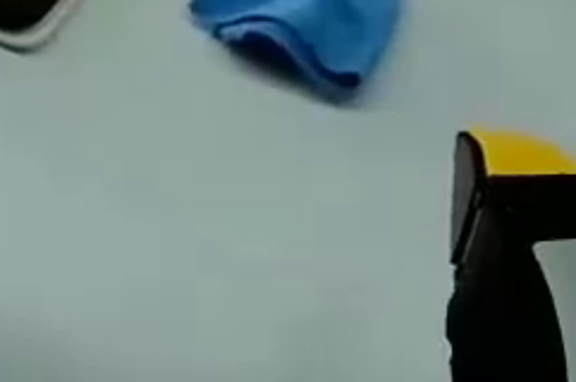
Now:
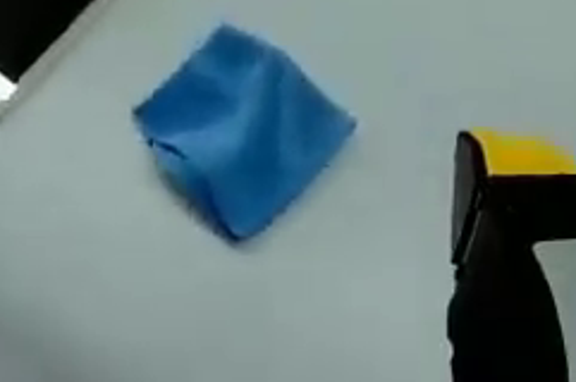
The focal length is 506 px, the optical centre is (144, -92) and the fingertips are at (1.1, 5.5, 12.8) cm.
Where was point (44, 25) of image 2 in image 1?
out of view
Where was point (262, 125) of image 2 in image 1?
out of view
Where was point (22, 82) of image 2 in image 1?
[58, 9]
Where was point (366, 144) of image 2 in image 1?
[420, 4]
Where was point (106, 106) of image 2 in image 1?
[150, 15]
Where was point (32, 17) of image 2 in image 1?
out of view
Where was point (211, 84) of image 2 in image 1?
out of view
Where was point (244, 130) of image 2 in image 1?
out of view
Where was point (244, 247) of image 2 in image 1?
[344, 99]
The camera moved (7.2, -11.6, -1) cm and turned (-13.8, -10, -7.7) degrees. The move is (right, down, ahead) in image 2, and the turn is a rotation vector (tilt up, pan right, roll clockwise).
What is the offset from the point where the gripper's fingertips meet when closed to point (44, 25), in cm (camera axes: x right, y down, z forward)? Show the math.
In image 1: out of view, so can't triangulate
Depth: about 30.8 cm
Right of the camera: about -6.3 cm
Down from the camera: about 7.4 cm
Offset = (right, down, depth) - fingertips = (-6.3, 7.4, 30.8) - (1.1, 5.5, 12.8) = (-7.4, 1.9, 18.0) cm
Would closing now pinch that exact spot? no
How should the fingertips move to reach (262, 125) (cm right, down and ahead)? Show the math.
In image 1: out of view, so can't triangulate
Depth: about 24.0 cm
Right of the camera: about 6.1 cm
Down from the camera: about 11.2 cm
Offset = (right, down, depth) - fingertips = (6.1, 11.2, 24.0) - (1.1, 5.5, 12.8) = (5.0, 5.7, 11.2) cm
Would closing now pinch that exact spot? no
